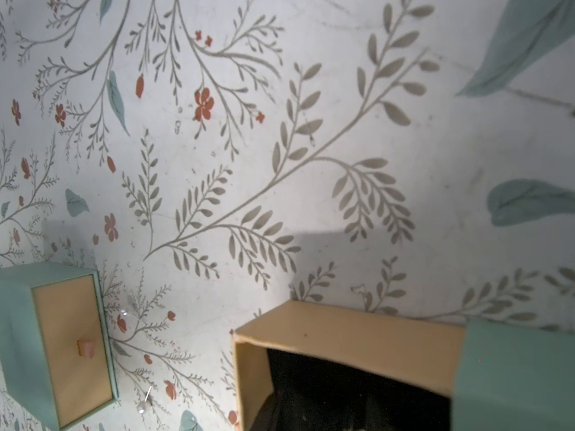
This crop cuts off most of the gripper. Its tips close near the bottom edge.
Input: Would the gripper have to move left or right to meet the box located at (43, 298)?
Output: left
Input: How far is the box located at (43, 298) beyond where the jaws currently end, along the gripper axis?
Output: 7.9 centimetres
